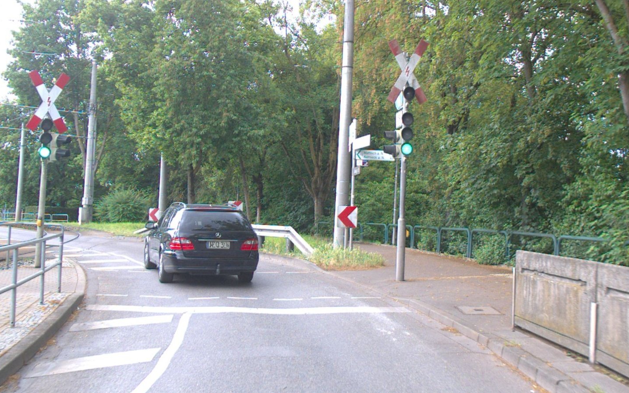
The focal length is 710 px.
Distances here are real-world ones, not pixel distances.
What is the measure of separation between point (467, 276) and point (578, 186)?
316 cm

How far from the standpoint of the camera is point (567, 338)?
702 centimetres

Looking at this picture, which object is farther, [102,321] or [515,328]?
[102,321]

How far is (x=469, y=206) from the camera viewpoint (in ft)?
68.6

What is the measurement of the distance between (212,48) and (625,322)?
2473 cm

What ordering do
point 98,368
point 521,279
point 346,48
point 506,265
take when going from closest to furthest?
point 98,368, point 521,279, point 506,265, point 346,48

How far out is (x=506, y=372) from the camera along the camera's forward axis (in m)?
6.68

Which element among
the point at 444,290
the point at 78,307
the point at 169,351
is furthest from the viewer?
the point at 444,290

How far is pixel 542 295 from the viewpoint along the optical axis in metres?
7.63

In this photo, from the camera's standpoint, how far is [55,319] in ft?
28.8

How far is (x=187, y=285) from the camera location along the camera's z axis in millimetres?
13286

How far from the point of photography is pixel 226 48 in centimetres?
2873

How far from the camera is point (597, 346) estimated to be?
638cm

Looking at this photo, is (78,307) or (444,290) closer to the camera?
(78,307)

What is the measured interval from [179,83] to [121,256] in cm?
949

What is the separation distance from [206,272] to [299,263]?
5.28m

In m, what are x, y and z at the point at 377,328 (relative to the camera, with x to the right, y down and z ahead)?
(0.81, 1.61, 9.04)

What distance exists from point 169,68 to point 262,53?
6.55 metres

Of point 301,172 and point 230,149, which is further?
point 301,172

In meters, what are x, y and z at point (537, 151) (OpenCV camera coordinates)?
(5.15, -1.00, 16.21)

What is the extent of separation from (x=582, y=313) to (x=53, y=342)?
5633 millimetres

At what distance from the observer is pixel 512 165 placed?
58.7 feet

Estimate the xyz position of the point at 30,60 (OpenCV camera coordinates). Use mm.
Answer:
(-20148, -9208, 51351)
